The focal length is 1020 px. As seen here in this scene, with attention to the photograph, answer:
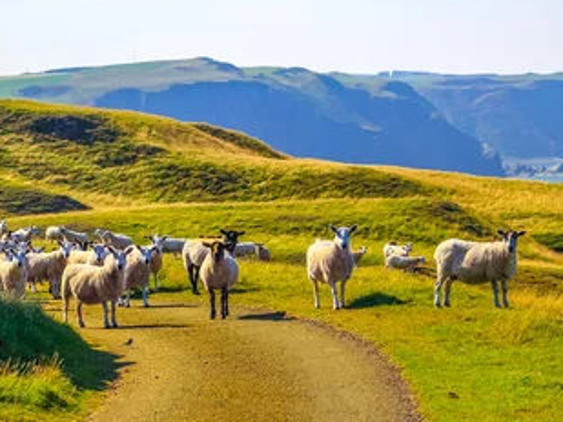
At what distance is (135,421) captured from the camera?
61.5 ft

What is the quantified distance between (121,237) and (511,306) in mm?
29336

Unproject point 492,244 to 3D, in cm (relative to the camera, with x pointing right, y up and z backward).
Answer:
(678, -108, -3269)

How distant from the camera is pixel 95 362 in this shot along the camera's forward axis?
24659 millimetres

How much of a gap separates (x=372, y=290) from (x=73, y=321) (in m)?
9.98

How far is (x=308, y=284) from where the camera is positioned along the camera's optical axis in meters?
38.7

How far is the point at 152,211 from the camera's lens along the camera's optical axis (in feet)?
251

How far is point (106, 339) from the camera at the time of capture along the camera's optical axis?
28.5m

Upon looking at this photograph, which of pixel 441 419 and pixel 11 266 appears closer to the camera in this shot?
pixel 441 419

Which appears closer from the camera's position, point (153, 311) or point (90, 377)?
point (90, 377)

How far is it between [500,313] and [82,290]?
12445mm

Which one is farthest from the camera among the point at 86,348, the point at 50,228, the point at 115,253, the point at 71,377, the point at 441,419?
the point at 50,228

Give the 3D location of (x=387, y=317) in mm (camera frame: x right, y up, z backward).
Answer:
(3080, -3108, -29717)

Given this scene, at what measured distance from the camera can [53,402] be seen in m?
19.8

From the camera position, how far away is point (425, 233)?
69.4 metres

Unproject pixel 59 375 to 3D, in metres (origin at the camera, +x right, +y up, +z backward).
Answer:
(-4.66, -3.46, -21.54)

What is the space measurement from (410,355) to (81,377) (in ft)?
25.1

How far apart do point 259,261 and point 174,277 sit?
31.7ft

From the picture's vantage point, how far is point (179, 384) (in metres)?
21.8

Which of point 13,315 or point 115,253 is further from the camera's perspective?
point 115,253

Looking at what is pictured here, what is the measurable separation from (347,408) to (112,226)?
52.1m

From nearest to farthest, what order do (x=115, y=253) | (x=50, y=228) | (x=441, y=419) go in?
(x=441, y=419), (x=115, y=253), (x=50, y=228)

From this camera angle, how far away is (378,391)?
20569mm
